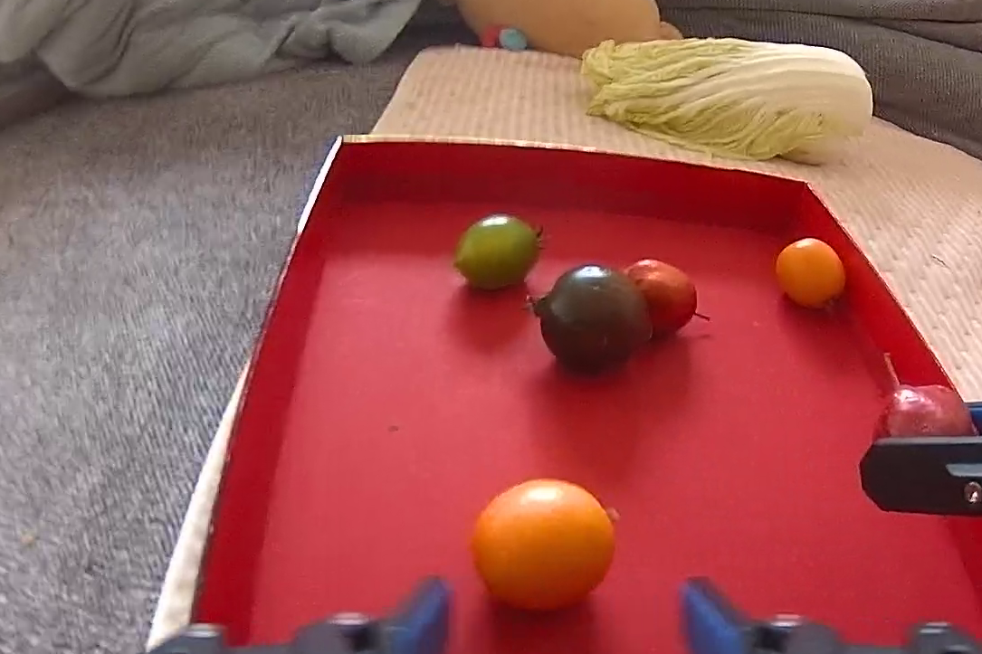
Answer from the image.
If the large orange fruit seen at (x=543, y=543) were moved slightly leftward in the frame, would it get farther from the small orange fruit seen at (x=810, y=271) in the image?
Yes.
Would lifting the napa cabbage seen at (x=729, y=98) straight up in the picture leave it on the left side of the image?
No.
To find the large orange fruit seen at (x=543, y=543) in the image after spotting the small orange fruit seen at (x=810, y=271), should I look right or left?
Left.
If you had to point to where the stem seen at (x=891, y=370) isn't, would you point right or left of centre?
Left.
